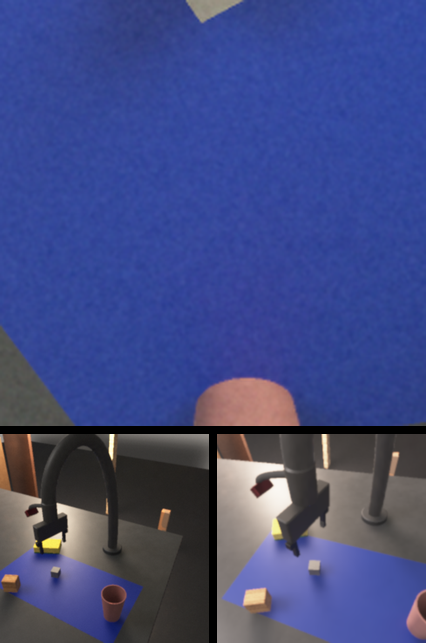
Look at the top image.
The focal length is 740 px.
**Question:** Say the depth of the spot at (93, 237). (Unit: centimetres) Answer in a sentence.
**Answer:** The depth of the spot at (93, 237) is 33.7 centimetres.

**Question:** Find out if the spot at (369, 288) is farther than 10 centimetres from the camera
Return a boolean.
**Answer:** True

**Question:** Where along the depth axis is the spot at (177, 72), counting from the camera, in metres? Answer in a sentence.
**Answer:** Along the camera's viewing axis, the spot at (177, 72) is 0.276 metres out.

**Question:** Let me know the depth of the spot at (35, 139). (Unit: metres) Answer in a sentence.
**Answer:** Measured from the camera, the spot at (35, 139) is 0.297 metres away.

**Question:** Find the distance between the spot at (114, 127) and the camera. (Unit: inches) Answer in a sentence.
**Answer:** Seen from the camera, the spot at (114, 127) lies at a depth of 11.6 inches.

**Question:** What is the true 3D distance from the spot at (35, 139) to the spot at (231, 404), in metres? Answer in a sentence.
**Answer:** Measured in 3D, the distance from the spot at (35, 139) to the spot at (231, 404) is 0.188 metres.

